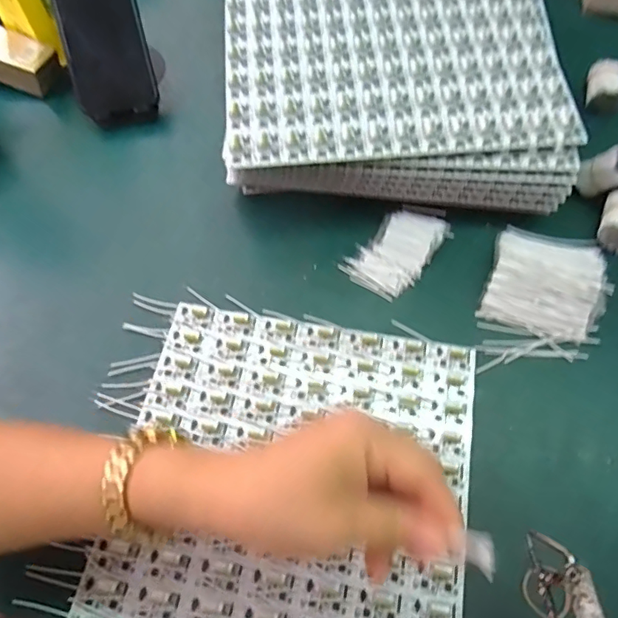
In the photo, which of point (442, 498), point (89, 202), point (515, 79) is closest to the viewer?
point (442, 498)

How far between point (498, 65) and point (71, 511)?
0.466 m

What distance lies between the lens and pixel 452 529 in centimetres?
22.5

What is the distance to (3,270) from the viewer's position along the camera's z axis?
0.467m

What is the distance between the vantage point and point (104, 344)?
1.361 ft

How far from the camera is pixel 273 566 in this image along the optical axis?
1.071ft

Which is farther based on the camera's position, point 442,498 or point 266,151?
point 266,151

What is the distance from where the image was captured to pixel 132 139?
53.2cm

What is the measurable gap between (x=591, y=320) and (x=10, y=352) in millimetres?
471

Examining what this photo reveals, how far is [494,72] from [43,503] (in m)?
0.459

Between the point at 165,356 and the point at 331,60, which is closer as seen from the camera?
the point at 165,356

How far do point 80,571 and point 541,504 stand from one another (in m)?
0.313

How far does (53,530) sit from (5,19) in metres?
0.519

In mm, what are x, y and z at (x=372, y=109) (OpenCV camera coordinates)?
(53, -165, 423)

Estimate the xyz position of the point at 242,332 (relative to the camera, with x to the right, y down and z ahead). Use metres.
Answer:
(-0.053, 0.019, 0.410)

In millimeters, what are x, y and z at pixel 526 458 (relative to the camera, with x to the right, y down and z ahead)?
(159, 109, 355)

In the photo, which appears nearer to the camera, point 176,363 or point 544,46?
point 176,363

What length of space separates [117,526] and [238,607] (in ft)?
0.387

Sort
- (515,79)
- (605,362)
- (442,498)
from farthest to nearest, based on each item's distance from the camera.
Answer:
(515,79) > (605,362) > (442,498)

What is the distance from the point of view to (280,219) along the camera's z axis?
47.2 cm

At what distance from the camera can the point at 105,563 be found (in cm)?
33.5

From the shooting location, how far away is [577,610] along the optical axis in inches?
9.55

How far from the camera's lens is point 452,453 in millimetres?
354
